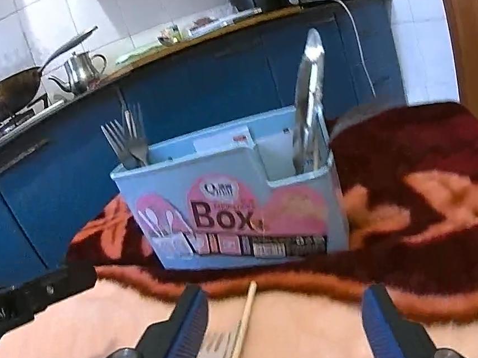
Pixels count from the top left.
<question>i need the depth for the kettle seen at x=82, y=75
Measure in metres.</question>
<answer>0.993 metres</answer>
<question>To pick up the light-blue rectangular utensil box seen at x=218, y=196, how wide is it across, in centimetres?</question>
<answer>12.7 centimetres</answer>
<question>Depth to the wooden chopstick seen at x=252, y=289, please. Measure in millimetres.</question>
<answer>256 millimetres</answer>
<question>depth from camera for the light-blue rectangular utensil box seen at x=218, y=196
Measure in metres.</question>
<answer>0.261 metres</answer>
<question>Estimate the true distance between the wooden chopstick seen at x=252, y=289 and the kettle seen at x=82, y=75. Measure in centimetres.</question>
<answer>113.3 centimetres</answer>
